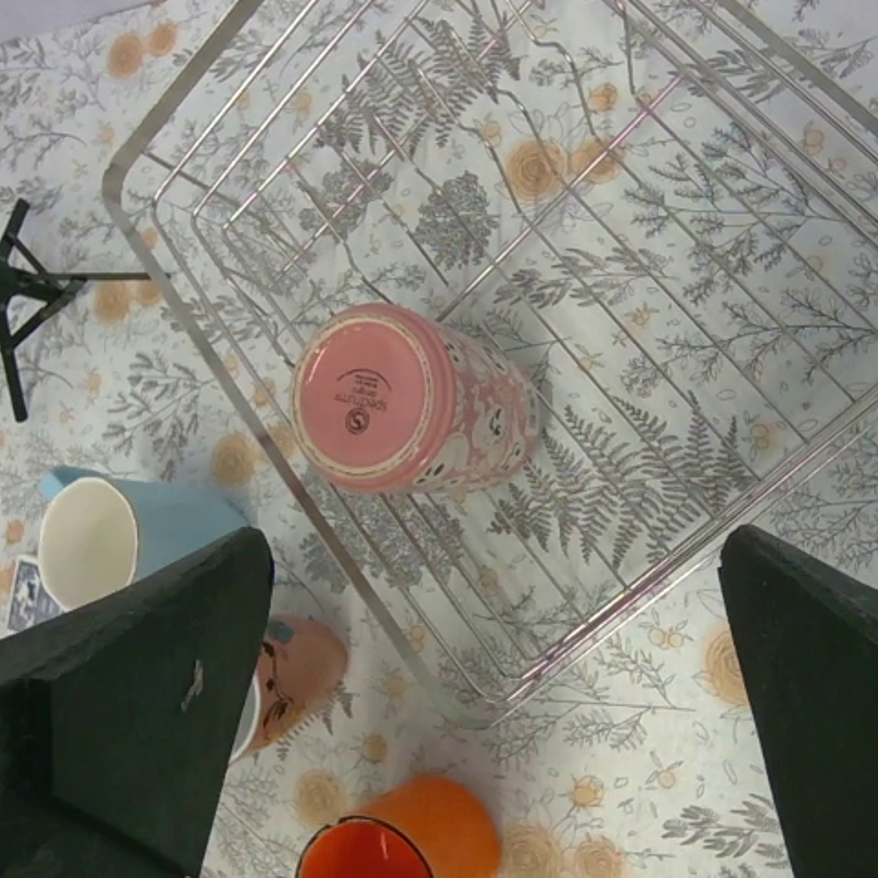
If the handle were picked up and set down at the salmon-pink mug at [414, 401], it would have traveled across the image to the right.
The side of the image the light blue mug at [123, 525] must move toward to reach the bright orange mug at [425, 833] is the right.
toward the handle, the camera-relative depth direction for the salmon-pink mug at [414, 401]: farther
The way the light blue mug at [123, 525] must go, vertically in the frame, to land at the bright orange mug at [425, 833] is down.
